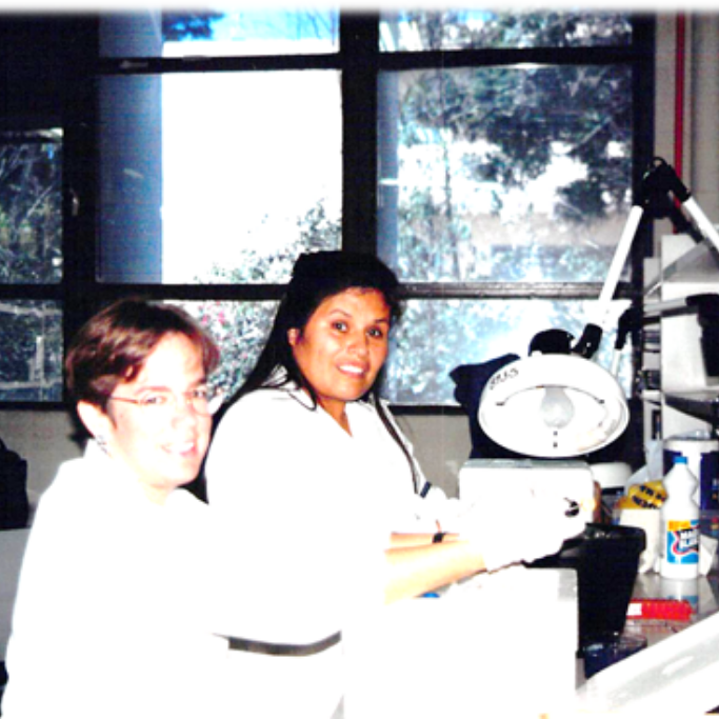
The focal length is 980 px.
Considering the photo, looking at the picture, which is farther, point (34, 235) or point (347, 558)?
point (34, 235)

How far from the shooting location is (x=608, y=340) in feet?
11.6

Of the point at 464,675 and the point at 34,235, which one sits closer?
the point at 464,675

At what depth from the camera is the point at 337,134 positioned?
12.1 ft

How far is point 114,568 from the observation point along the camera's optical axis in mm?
1007

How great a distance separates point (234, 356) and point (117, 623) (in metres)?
2.77

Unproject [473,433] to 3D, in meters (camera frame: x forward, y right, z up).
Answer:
(2.49, 0.29, -0.19)

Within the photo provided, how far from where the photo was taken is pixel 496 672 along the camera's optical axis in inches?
43.6

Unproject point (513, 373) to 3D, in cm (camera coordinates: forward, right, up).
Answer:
(142, 22, -2)

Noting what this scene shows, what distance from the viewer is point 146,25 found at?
150 inches

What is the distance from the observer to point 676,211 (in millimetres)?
3324

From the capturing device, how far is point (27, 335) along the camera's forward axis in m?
3.83

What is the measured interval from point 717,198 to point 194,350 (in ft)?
8.73

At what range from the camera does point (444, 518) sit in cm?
179

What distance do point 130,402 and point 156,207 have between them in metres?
2.83

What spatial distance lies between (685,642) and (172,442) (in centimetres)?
66

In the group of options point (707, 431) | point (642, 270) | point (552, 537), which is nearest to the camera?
point (552, 537)

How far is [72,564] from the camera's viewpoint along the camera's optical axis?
1.01 meters

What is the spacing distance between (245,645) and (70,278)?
2.53 meters

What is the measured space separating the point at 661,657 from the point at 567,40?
286 centimetres

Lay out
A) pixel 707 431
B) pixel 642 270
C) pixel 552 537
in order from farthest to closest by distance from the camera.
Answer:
pixel 642 270, pixel 707 431, pixel 552 537

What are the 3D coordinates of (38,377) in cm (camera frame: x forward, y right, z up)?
(382, -126, -7)

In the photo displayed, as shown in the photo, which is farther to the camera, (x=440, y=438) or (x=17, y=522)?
(x=440, y=438)
